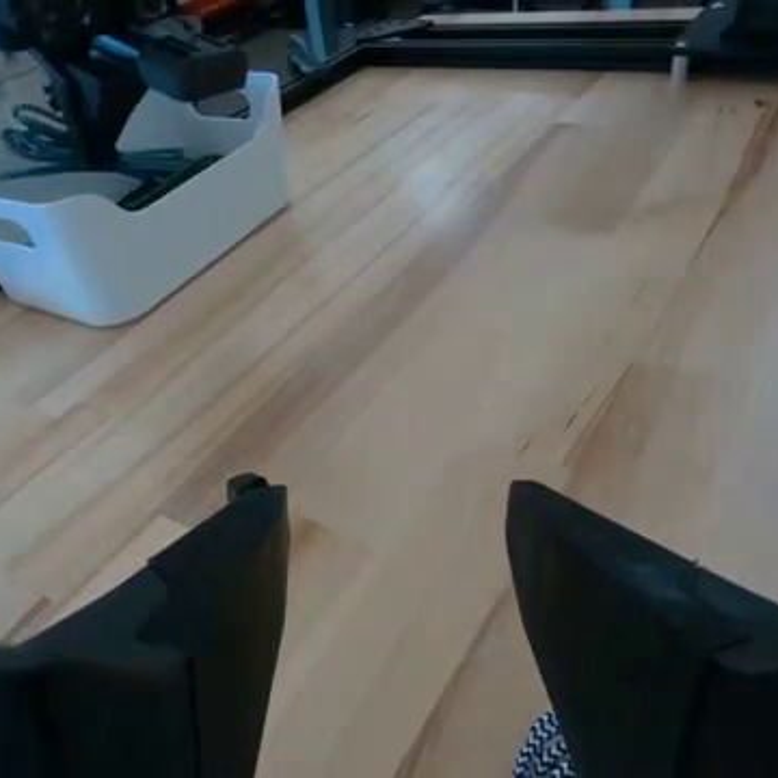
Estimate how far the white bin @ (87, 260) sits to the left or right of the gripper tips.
Just about 15.1 cm to the left.

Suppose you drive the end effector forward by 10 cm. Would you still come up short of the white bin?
yes

